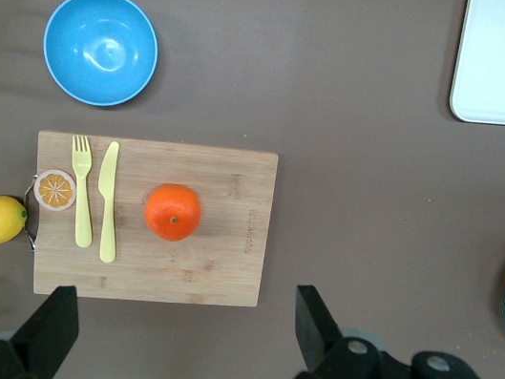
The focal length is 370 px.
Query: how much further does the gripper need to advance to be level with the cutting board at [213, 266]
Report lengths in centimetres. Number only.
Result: 37.3
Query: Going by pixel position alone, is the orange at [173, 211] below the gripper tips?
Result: no
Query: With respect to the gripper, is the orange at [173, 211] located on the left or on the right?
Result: left
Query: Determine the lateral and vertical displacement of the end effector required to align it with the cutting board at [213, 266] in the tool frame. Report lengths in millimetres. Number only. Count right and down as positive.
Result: [13, 138]
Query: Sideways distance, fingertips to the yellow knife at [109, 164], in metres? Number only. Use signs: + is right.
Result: -0.130
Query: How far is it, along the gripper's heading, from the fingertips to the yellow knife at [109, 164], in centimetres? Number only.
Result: 34.5
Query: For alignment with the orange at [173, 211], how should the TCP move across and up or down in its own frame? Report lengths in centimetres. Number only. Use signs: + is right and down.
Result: [-3.9, 3.7]
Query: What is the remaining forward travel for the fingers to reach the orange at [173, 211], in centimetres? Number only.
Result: 30.4
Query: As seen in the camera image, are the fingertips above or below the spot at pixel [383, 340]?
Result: above
